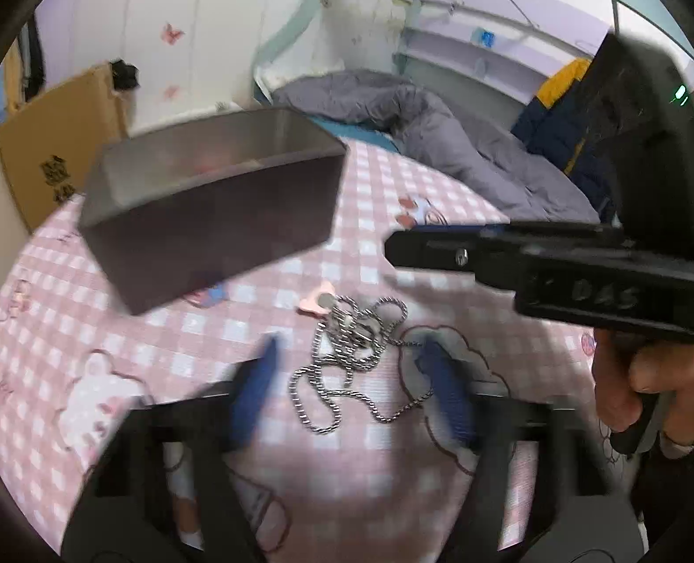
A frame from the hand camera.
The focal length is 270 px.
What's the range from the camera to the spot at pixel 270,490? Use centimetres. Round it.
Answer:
Around 9 cm.
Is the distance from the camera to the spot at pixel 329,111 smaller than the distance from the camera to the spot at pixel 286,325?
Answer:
No.
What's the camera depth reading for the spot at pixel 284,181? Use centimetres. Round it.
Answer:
Around 12 cm.
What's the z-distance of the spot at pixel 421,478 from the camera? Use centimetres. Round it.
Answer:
Around 10 cm.
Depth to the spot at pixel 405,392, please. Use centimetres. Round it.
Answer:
Around 13 cm.
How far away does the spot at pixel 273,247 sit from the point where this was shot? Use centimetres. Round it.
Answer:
Around 15 cm.
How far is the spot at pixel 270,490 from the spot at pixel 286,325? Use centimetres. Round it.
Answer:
Around 8 cm.
